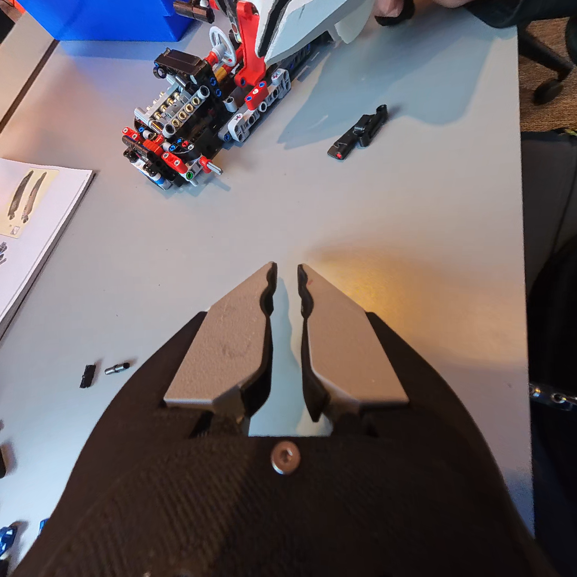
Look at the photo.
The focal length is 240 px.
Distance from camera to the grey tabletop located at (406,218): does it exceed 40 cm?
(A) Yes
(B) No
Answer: B
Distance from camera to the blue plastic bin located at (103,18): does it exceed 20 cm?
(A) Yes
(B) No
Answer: A
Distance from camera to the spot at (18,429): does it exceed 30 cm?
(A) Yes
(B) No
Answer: B
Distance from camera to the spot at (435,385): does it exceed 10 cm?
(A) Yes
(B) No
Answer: B
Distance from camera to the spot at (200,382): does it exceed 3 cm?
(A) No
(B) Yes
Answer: B
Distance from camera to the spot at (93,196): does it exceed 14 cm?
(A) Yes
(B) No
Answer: A
